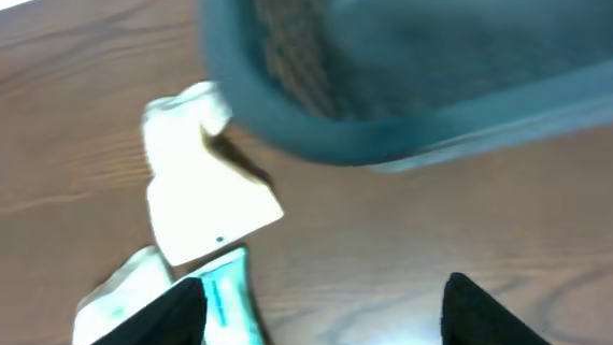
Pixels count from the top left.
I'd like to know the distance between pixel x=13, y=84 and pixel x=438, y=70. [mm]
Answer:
628
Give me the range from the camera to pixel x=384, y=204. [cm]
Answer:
39.6
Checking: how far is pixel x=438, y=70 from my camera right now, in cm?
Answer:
38.5
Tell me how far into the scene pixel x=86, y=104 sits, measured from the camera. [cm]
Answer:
50.5
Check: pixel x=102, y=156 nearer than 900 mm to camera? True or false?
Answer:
True.
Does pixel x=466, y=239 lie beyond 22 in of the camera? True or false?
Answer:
False.
